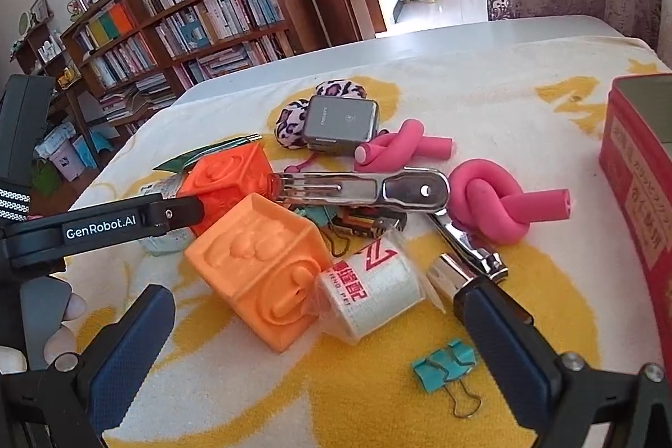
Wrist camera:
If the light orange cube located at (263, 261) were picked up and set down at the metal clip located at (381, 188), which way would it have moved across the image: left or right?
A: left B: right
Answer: B
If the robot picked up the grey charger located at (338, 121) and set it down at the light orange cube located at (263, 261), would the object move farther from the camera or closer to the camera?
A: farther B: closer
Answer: B
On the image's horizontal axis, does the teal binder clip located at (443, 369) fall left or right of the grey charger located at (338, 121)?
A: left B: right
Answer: B
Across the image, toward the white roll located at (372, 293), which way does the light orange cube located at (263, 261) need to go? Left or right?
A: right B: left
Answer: A
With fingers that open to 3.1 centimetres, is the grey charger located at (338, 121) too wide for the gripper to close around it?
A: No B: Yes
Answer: B
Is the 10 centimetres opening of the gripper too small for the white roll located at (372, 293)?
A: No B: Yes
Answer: A
